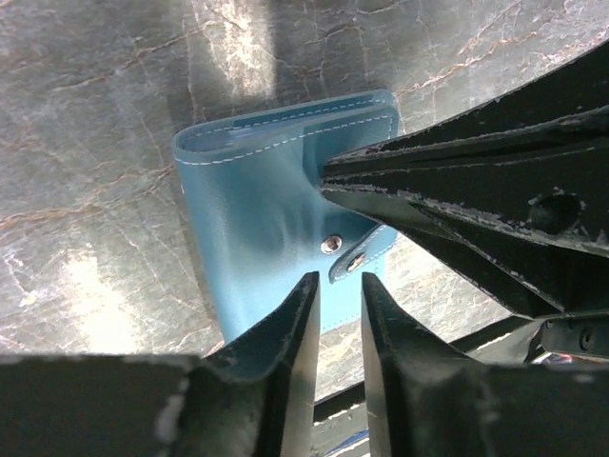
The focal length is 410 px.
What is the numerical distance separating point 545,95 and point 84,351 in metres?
0.18

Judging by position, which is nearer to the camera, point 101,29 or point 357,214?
point 101,29

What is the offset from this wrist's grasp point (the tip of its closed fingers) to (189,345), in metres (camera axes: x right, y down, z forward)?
(-0.064, 0.034, 0.042)

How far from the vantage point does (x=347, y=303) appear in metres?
0.19

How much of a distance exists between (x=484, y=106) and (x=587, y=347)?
0.212ft

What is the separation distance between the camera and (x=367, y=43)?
0.13 metres

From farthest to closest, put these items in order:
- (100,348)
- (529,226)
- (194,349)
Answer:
1. (194,349)
2. (100,348)
3. (529,226)

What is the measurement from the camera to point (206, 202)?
127 mm

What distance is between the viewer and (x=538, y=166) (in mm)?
75

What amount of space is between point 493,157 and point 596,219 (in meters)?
0.03

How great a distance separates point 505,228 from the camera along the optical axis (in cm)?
7.8

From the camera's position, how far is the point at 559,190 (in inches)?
2.75

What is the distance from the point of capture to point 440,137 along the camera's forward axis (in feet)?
0.32

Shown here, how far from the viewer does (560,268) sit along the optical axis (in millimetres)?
101

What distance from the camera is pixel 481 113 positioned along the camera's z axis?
92 mm

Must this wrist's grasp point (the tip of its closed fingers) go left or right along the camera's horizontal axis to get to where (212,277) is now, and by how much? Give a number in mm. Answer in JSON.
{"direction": "left", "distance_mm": 45}

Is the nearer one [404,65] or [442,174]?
[442,174]

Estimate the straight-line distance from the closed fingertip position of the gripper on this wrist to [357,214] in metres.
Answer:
0.03

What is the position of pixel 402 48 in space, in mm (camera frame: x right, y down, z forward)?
(34, -62, 138)

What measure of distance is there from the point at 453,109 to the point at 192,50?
0.10 m

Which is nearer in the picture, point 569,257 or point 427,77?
point 569,257

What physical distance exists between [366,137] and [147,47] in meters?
0.07

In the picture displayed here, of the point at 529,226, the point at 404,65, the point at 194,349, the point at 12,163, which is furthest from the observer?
the point at 194,349

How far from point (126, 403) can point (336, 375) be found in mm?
259

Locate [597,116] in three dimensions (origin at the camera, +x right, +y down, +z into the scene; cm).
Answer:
(5.3, -2.0, 6.9)

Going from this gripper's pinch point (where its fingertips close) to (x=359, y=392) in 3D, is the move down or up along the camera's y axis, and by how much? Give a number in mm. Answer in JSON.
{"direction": "down", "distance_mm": 107}

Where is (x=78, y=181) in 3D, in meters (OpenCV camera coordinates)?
(-0.064, -0.014, 0.125)
